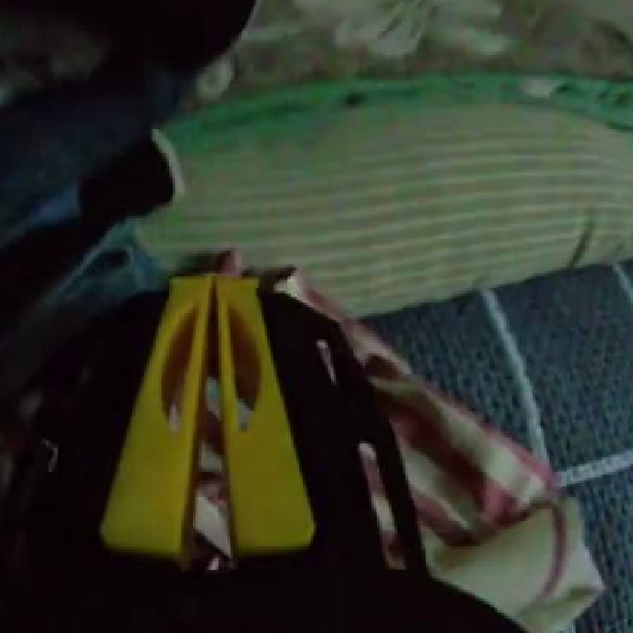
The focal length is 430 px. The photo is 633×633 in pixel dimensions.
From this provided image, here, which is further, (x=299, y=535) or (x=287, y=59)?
(x=287, y=59)

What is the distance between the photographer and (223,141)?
271 mm

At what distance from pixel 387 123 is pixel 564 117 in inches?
6.55

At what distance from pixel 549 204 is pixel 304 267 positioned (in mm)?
201

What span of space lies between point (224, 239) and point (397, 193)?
0.120 m

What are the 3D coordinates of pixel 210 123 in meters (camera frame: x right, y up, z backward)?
(-0.071, 0.136, -0.276)

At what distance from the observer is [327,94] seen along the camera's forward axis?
0.928 ft

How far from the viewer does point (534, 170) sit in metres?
0.302

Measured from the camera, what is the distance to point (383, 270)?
296 millimetres

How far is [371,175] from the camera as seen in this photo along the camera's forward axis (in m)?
0.279

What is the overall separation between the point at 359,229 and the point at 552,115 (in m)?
0.201

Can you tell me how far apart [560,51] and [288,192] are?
267 millimetres

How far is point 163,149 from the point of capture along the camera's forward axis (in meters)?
0.223

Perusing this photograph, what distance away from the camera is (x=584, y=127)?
1.032 feet

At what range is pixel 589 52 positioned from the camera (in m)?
0.295

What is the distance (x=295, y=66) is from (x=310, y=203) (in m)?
0.102

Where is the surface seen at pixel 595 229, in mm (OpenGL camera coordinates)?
(242, 69, -329)

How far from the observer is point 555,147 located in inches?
12.02

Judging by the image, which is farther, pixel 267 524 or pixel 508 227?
pixel 508 227

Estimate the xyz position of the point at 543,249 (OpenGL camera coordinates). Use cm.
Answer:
(18.4, 5.1, -32.4)
